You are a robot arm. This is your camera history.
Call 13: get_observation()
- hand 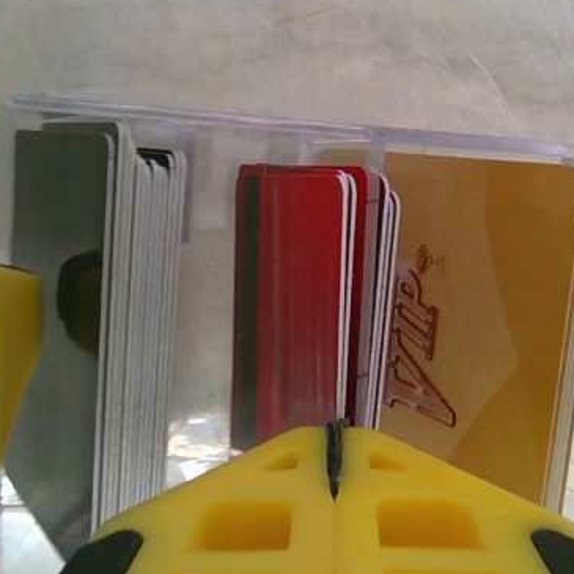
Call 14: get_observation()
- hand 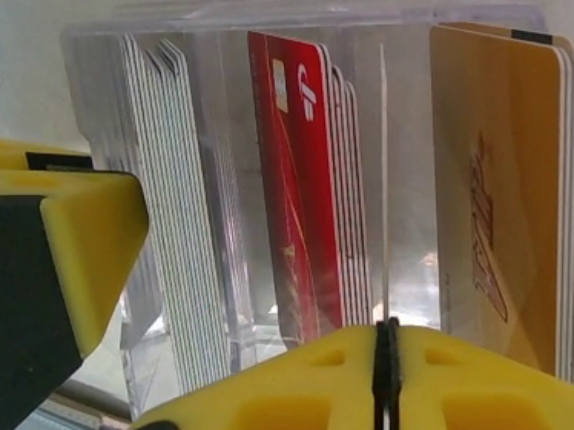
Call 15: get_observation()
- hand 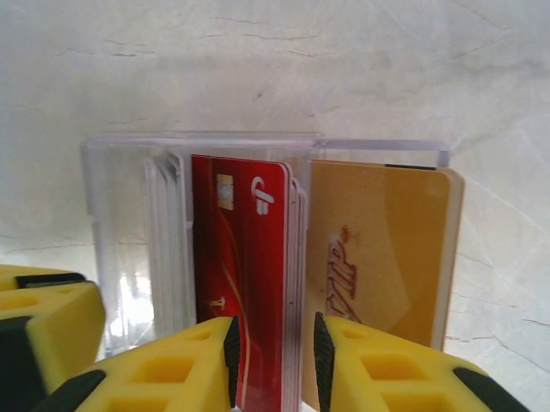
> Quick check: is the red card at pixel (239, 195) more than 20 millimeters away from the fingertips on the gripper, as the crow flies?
yes
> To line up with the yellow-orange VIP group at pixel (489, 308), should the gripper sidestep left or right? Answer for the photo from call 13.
right
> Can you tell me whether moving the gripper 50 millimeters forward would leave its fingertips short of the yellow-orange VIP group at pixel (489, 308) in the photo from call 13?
no
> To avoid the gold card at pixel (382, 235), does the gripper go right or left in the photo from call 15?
left
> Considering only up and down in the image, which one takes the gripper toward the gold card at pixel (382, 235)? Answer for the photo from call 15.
up
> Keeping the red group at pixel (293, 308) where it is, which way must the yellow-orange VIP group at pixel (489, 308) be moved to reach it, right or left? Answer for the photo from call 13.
left
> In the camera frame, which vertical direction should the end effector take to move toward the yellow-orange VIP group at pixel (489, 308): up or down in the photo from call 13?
up
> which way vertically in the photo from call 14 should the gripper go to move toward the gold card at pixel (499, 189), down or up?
up
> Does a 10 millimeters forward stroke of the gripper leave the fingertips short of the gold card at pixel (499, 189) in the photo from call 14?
yes
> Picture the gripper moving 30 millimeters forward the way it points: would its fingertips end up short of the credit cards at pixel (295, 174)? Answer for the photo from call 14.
yes
